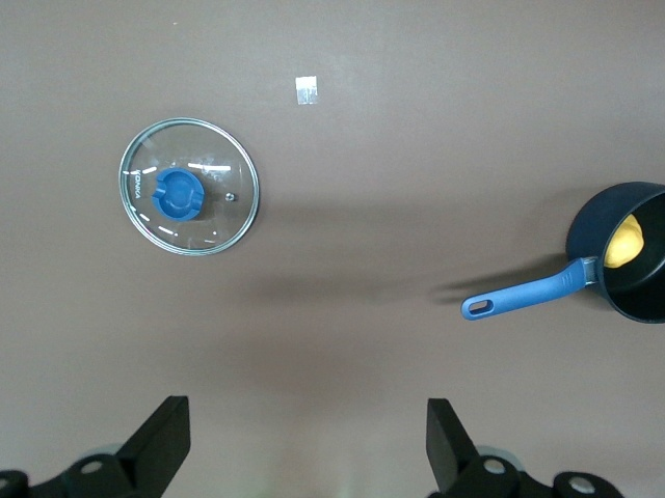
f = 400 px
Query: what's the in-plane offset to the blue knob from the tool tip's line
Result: 6.6 in left and 4.1 in up.
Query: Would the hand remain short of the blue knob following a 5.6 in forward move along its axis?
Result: Yes.
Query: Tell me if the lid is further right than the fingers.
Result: No.
